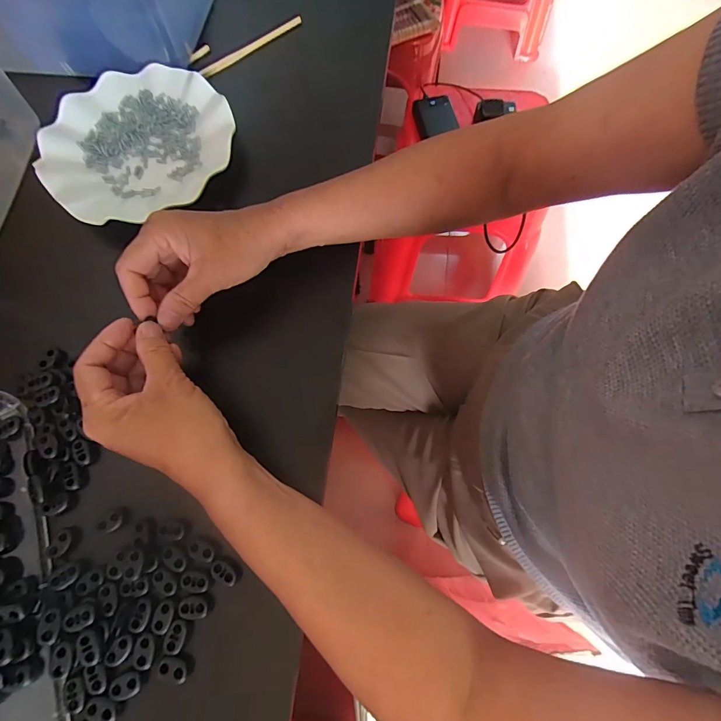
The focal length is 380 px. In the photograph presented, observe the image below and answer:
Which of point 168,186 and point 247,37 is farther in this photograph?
point 247,37

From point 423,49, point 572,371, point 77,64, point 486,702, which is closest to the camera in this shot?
point 486,702

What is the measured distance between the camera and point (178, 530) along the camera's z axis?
281 mm

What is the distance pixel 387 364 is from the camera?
1.465ft

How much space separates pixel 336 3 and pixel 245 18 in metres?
0.110

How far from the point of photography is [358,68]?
522 millimetres

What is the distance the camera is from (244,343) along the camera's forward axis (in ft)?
1.191

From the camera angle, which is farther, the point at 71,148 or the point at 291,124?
the point at 291,124

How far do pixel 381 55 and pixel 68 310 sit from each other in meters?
0.505

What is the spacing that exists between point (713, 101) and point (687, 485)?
0.199 meters

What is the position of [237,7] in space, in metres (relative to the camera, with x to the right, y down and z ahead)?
(-0.146, -0.416, 0.453)

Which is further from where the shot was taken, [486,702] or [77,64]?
[77,64]

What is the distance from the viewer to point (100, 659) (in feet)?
0.836

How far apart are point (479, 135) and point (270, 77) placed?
28.5cm

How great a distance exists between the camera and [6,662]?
0.800 ft

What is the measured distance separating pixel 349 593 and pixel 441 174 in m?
0.313

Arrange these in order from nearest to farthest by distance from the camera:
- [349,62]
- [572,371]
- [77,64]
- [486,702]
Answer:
[486,702] → [572,371] → [77,64] → [349,62]

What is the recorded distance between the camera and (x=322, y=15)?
1.505 ft

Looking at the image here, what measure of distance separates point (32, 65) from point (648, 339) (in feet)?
2.087

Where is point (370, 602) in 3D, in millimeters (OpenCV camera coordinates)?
(6, 141, 223)

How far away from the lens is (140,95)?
1.325 ft

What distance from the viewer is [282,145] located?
0.489 metres

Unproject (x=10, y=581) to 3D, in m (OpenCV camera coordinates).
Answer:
(-0.243, 0.153, 0.266)
